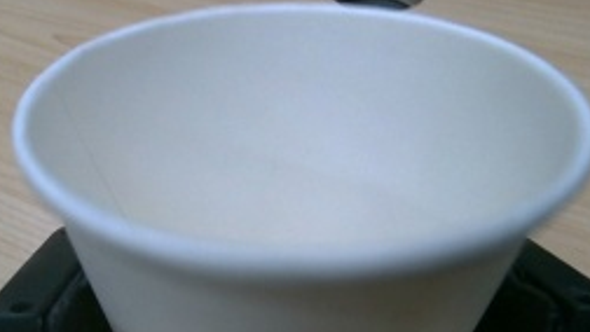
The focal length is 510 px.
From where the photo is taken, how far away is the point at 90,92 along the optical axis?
0.230 ft

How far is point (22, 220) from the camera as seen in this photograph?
0.157 metres

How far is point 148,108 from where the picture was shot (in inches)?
3.09

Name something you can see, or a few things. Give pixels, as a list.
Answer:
- paper cup (303, 246)

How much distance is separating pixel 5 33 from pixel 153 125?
0.660ft

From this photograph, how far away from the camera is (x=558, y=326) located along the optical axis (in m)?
0.069

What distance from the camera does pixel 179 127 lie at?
0.270ft

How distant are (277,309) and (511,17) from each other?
24.1 cm

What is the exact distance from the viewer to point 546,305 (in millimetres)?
70

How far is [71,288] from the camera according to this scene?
6.8cm

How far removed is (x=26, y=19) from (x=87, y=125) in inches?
8.34

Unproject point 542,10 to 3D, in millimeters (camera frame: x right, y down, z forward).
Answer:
(112, -71, 255)

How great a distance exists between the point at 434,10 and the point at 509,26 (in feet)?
0.109

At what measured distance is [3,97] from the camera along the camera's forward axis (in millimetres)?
201

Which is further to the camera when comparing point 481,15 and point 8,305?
point 481,15

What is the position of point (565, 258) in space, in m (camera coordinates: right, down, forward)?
(0.078, 0.027, 0.156)
